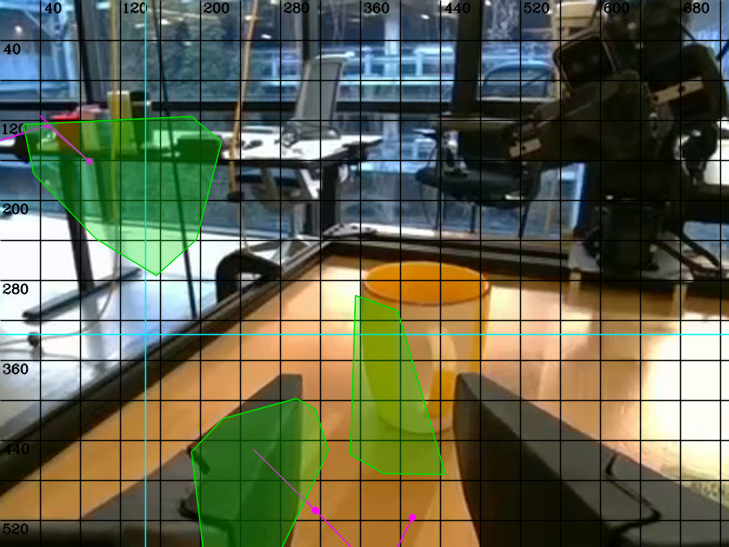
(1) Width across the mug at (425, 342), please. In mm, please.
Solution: 81 millimeters
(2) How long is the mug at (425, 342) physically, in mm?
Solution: 124 millimeters
